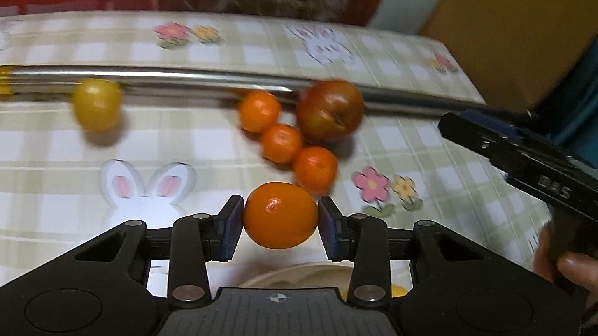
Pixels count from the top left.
Q: Splitting the picture with one vertical line so the red apple and the yellow fruit at pixel x=97, y=105 land on different sides, which side gets the red apple: left or right?
A: Right
Q: If this photo were rotated 90 degrees clockwise, would the yellow fruit at pixel x=97, y=105 end up below or above the red apple?
A: Above
Q: If this photo were converted to a disparity image with closer points shown lighter, which would be lighter, the red apple or the tangerine at pixel x=280, y=215?
A: The tangerine
